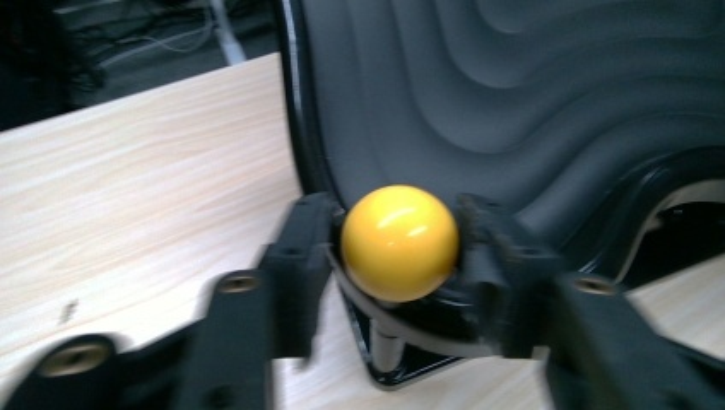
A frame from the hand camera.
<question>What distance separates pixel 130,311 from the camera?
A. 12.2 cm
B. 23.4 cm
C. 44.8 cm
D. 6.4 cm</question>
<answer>B.</answer>
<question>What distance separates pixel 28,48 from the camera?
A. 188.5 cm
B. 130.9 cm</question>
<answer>B.</answer>
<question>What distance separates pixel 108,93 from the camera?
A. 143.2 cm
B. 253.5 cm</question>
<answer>A.</answer>
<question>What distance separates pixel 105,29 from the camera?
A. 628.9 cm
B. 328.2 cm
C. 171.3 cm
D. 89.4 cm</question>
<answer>C.</answer>
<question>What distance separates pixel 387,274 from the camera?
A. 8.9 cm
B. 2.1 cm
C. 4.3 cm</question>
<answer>A.</answer>
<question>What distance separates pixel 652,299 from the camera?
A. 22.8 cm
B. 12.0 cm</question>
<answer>A.</answer>
